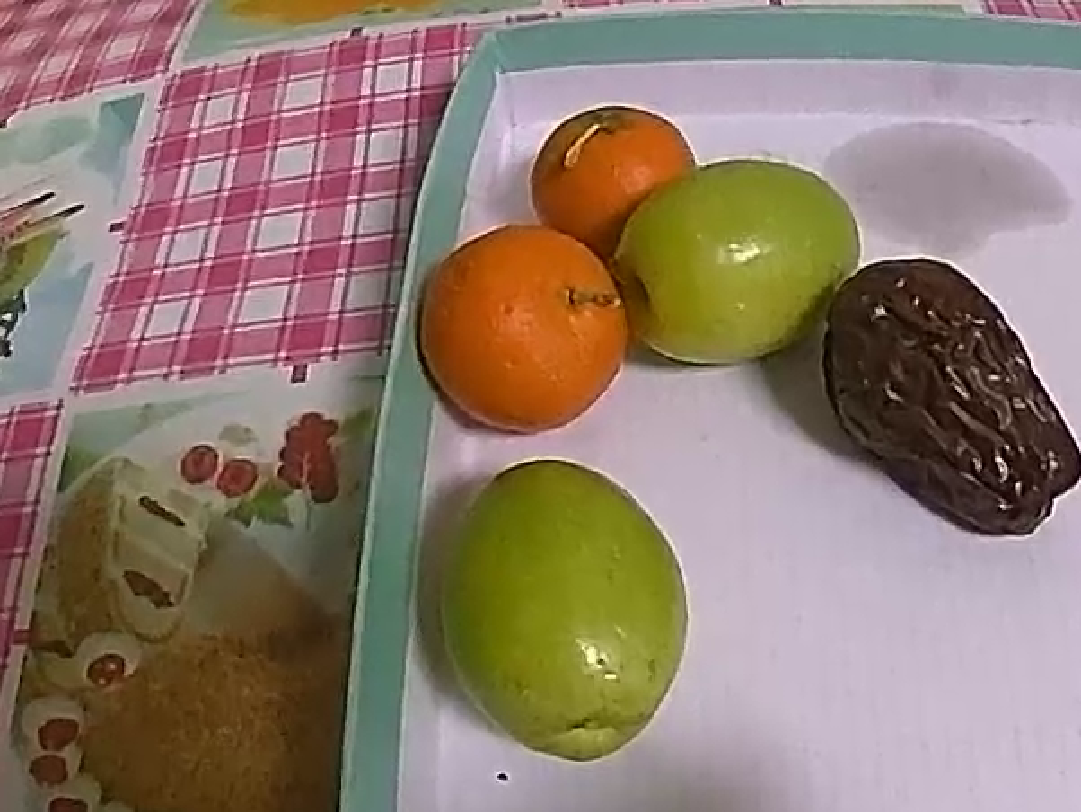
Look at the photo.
How wide should I open the fingers to get around the green fruit near [557, 577] in centimeters? Answer: 3.9 cm
Let me know the depth of the green fruit near [557, 577]. Measure in centimeters. Answer: 16.1 cm
Depth to the white tray, please. Measure in centimeters. Answer: 17.9 cm
